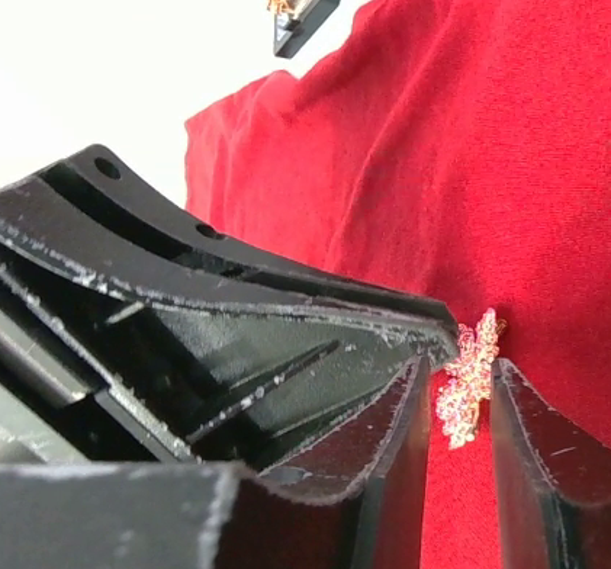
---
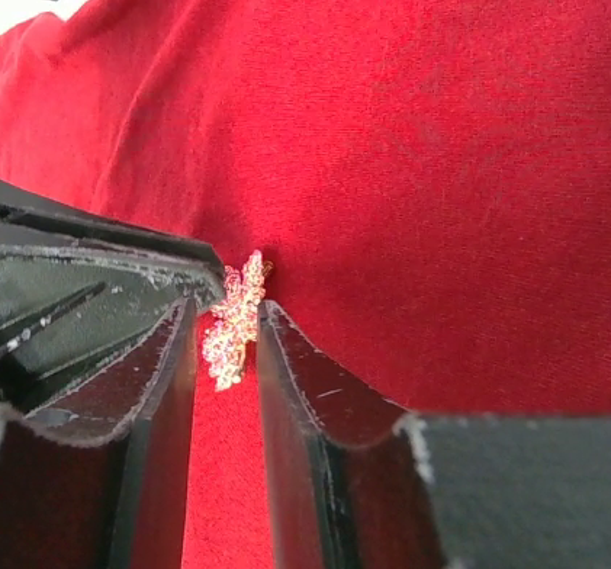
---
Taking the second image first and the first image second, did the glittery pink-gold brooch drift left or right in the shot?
right
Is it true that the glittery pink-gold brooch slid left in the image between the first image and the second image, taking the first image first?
yes
